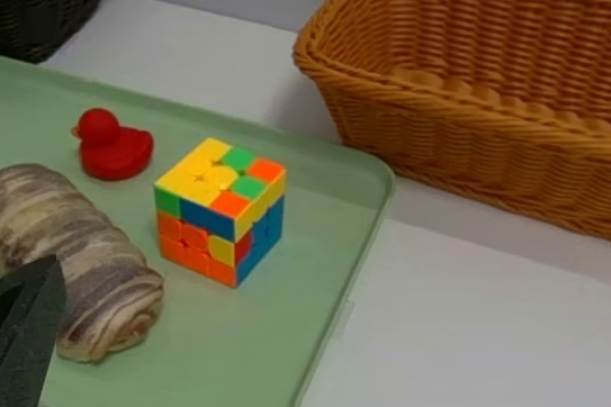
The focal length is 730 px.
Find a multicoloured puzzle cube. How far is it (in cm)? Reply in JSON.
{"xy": [219, 190], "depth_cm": 40.6}
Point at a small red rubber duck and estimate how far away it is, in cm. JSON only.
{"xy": [115, 145], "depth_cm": 48.2}
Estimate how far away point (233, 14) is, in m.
0.659
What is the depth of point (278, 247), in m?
0.457
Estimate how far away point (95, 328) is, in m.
0.372
